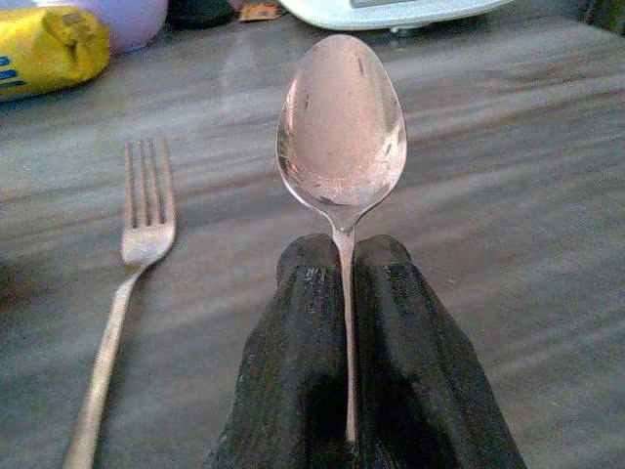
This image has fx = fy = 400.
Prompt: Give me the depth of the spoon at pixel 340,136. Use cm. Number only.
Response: 12.3

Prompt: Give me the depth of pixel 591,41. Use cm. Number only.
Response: 30.1

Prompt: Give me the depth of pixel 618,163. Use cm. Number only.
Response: 18.1

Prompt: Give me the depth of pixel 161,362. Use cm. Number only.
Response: 12.6

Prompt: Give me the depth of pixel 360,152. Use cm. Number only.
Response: 12.2

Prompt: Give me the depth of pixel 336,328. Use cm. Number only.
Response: 6.6

